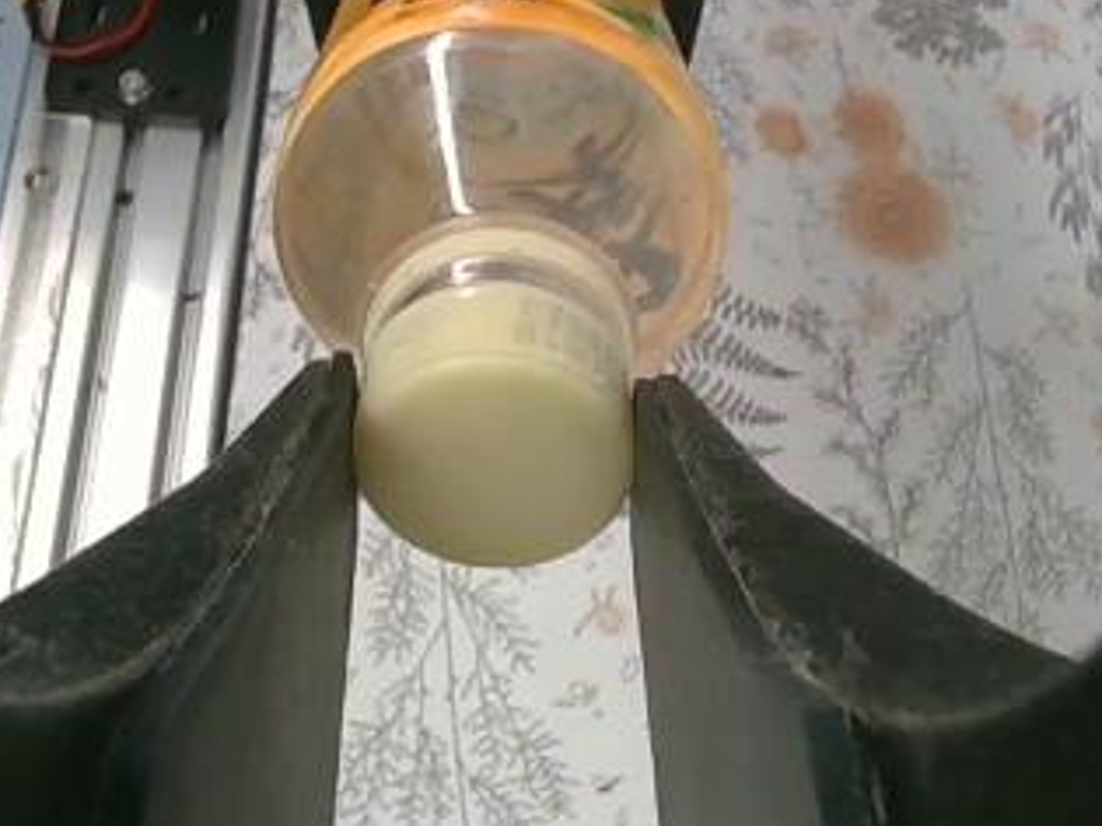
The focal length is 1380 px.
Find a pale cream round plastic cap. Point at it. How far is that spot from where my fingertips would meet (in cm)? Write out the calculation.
Where the fingertips would meet: pixel (498, 403), depth ≈ 14.9 cm
Pale cream round plastic cap: pixel (495, 355), depth ≈ 13.8 cm
Ahead = object depth - fingertip depth = 13.8 - 14.9 = -1.1 cm
Right of the fingertips ≈ 0.0 cm
Down from the fingertips ≈ -0.6 cm
Distance = √(ahead² + right² + down²) = √((-1.1)² + 0.0² + (-0.6)²) = 1.3 cm
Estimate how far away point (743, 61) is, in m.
0.58
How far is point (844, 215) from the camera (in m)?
0.56
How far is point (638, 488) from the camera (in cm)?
14.1
